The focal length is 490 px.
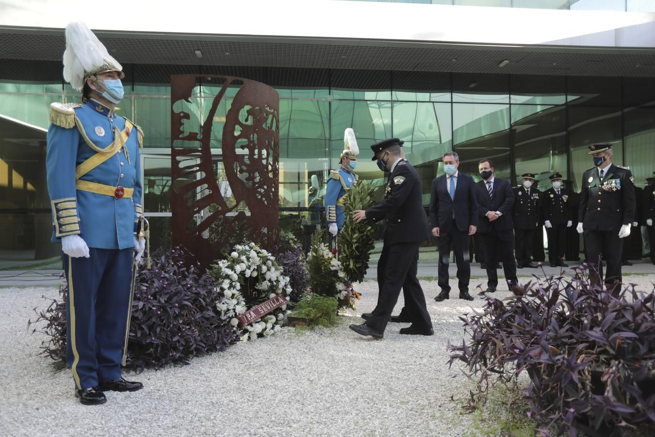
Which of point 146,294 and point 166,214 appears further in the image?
point 166,214

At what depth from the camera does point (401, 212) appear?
4.76 meters

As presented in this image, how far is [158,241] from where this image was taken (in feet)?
37.7

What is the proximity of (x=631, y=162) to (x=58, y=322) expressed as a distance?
13998 mm

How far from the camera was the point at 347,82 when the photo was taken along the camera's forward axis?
1221 centimetres

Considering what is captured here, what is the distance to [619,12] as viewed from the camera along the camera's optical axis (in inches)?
397

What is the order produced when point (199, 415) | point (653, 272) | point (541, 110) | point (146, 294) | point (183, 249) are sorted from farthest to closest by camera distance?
point (541, 110), point (653, 272), point (183, 249), point (146, 294), point (199, 415)

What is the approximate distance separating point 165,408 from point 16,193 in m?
10.5

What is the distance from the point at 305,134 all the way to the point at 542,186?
6.18 meters

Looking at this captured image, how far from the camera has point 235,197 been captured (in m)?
5.22

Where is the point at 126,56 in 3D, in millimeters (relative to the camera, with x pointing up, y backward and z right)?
(3523, -10742, -4379)

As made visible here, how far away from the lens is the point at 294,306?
18.7ft

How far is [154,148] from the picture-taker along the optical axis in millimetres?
11719

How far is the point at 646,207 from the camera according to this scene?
39.3ft

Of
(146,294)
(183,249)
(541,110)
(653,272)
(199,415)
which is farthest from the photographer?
(541,110)

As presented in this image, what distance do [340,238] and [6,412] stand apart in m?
3.40

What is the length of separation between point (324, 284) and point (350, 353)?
1428mm

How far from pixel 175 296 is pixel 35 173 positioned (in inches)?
377

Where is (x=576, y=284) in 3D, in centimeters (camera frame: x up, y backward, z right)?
(-40, -296, 149)

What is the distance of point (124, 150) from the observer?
330cm

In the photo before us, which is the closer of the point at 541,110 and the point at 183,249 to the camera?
the point at 183,249

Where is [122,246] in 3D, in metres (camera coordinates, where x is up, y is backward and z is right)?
(-0.18, -3.15, -1.31)

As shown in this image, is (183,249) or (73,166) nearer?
(73,166)
